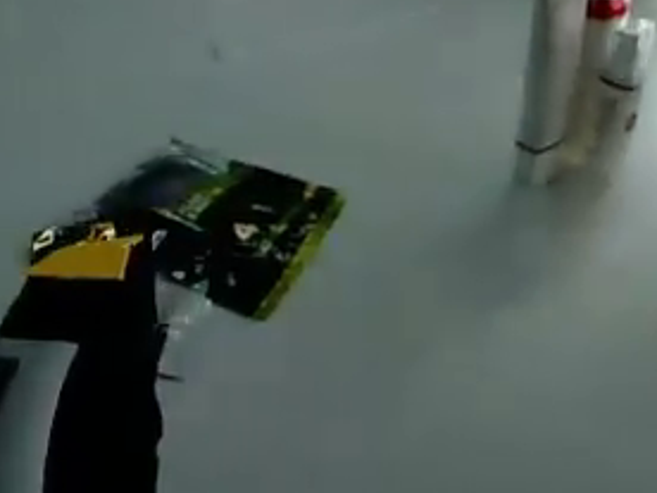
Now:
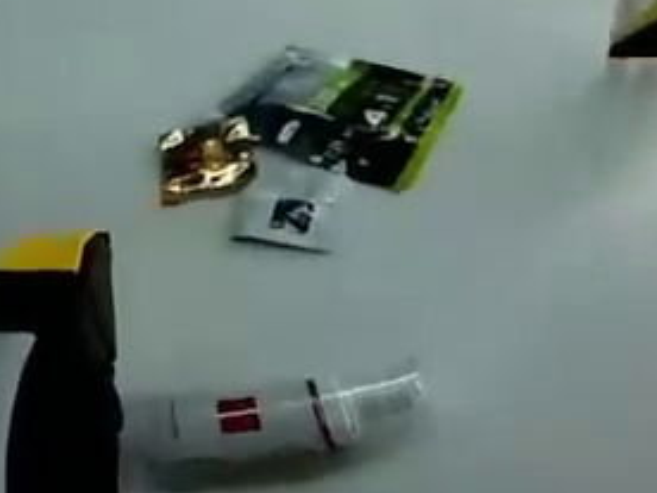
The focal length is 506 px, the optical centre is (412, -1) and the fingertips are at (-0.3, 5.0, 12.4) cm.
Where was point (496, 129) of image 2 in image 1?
[381, 244]
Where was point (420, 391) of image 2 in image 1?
out of view
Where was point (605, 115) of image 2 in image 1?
[507, 227]
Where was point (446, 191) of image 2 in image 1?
[314, 317]
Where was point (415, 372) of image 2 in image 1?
out of view
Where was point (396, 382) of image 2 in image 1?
out of view
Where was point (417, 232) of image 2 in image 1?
[275, 363]
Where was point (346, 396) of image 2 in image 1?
out of view
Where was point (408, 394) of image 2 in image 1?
out of view
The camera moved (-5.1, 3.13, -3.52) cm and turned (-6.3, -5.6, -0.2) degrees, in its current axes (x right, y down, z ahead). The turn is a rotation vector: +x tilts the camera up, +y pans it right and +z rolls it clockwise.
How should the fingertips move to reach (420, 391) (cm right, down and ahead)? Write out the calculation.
In image 1: out of view, so can't triangulate
Depth ≈ 15.8 cm
Right of the camera ≈ 0.3 cm
Down from the camera ≈ 15.7 cm
From the fingertips = (right, down, depth) - fingertips = (0.3, 15.7, 15.8) - (-0.3, 5.0, 12.4) = (0.6, 10.7, 3.4) cm
Would the fingertips close on that exact spot? no
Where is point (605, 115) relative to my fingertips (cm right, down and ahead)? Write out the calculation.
In image 1: (507, 227)
Lens distortion: too large to triangulate
Depth ≈ 34.1 cm
Right of the camera ≈ 14.0 cm
Down from the camera ≈ 8.4 cm
From the fingertips = (right, down, depth) - fingertips = (14.0, 8.4, 34.1) - (-0.3, 5.0, 12.4) = (14.3, 3.4, 21.7) cm
Would the fingertips close on that exact spot? no
